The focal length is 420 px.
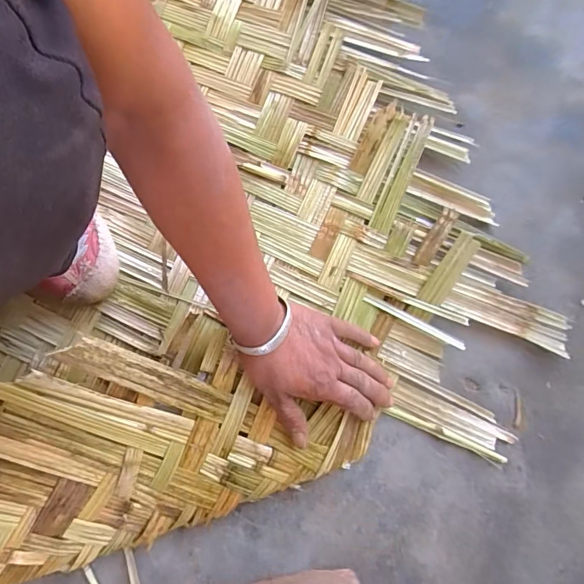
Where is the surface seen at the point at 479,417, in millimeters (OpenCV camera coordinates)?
(182, 121, 446)

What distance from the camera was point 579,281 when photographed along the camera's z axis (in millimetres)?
465

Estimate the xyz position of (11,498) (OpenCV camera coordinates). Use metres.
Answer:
(-0.237, 0.172, 0.348)

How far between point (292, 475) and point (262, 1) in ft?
1.672

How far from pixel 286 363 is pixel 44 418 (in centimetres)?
20.7

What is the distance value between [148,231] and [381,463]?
0.336m

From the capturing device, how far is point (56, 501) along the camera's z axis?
36.0 cm

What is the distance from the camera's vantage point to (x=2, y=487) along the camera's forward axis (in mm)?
343

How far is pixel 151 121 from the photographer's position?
0.735 ft

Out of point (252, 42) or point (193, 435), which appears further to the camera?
point (252, 42)

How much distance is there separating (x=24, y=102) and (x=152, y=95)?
0.132 meters

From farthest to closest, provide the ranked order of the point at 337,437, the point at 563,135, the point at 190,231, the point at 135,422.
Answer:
the point at 563,135 → the point at 337,437 → the point at 135,422 → the point at 190,231

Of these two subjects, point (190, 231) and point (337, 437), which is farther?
point (337, 437)

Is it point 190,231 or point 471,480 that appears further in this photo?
point 471,480

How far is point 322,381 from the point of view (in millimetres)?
391

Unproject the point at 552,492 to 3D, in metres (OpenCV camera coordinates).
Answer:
(0.244, 0.187, 0.445)

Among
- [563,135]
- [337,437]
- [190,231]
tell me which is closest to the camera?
[190,231]

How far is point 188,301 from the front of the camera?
16.91 inches

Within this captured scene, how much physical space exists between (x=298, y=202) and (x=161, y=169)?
8.39 inches

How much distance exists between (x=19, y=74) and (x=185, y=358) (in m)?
0.358

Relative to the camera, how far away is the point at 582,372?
0.454 metres

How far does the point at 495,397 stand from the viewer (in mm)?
453

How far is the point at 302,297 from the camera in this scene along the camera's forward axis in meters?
0.442
